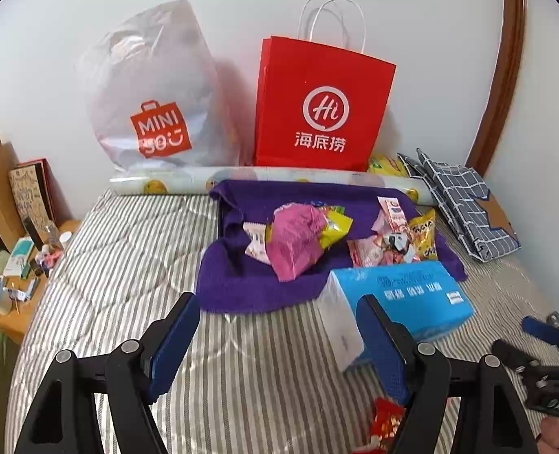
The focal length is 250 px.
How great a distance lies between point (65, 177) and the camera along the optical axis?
48.4 centimetres

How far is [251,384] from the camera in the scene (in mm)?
185

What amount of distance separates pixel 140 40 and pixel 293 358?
1.387 feet

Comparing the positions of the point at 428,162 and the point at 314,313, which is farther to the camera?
the point at 428,162

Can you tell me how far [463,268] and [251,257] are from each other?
34.0cm

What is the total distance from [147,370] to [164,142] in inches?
14.98

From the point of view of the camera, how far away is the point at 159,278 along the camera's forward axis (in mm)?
264

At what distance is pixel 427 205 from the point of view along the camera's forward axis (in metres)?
0.504

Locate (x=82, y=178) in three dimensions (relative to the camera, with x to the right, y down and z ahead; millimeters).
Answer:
(-515, -129, 502)

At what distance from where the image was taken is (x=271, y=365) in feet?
0.669

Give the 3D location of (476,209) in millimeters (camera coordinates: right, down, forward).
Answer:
(479, -46, 471)

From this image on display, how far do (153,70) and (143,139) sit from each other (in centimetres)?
12.1

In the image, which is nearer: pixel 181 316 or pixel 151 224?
pixel 181 316

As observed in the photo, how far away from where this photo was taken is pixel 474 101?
501 mm

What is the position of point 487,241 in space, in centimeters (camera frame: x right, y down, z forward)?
(42.0, 2.7, 37.9)

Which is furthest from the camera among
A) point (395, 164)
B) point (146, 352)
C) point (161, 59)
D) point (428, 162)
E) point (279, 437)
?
point (395, 164)

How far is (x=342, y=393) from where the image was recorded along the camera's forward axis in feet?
0.604

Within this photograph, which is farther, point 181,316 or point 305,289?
point 305,289

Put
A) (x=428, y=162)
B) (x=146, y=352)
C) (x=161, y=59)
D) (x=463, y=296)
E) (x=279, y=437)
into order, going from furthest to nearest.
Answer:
(x=428, y=162), (x=161, y=59), (x=463, y=296), (x=279, y=437), (x=146, y=352)

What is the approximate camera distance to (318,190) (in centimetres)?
42.3

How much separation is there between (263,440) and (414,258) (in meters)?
0.269

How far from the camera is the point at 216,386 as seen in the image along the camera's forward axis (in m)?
0.178

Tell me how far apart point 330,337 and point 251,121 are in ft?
1.468
